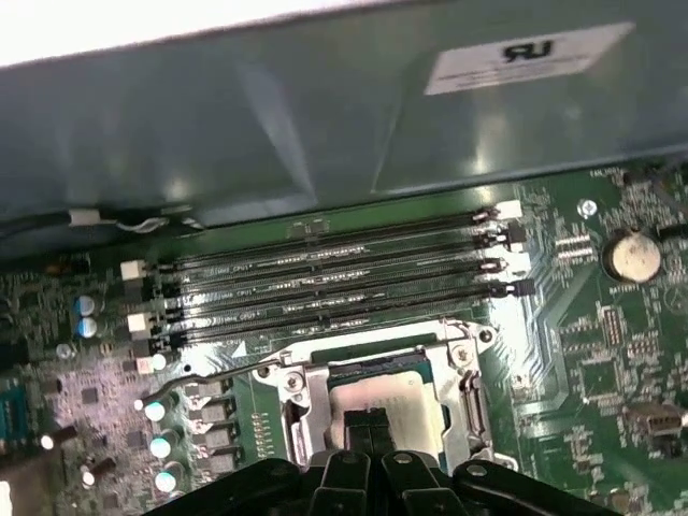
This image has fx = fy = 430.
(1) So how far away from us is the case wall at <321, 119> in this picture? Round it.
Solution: 9 cm
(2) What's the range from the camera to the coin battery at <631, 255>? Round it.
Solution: 17 cm
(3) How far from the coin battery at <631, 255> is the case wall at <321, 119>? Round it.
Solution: 15 cm
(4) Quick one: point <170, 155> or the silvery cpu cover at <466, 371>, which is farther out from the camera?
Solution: The silvery cpu cover at <466, 371>
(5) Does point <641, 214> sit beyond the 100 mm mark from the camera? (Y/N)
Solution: Y
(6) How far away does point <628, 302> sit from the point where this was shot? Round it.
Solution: 18 cm
